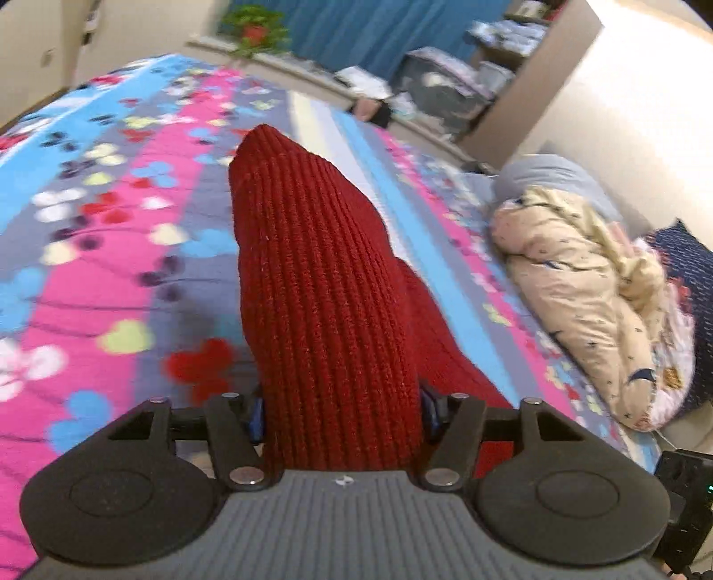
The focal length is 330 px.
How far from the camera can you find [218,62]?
4.366ft

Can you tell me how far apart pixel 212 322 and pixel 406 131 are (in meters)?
1.964

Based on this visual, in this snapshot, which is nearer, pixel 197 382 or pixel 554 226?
pixel 197 382

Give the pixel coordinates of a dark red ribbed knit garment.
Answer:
(321,285)

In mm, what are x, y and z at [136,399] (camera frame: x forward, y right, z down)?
(205, -158, 75)

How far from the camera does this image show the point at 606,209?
788 mm

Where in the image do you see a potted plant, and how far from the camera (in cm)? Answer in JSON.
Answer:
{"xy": [253, 29], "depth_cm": 135.4}

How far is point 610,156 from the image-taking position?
1.405 metres

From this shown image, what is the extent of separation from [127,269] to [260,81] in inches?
44.71

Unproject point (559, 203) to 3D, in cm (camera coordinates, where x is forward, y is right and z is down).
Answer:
(76.2, 59.4, -26.7)

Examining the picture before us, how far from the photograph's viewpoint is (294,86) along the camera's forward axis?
5.084 ft

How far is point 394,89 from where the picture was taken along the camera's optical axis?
200.2cm

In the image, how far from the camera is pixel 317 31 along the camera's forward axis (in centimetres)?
175.3

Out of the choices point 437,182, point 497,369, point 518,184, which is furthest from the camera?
point 437,182

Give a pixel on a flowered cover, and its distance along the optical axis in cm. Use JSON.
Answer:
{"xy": [111, 249], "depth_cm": 28.0}

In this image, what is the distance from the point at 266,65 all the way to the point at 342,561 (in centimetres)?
194.0

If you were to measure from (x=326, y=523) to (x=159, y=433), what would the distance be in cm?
5.0

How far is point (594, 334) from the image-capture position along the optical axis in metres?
0.683

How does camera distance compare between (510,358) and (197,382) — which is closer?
(197,382)

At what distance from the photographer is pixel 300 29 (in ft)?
5.650
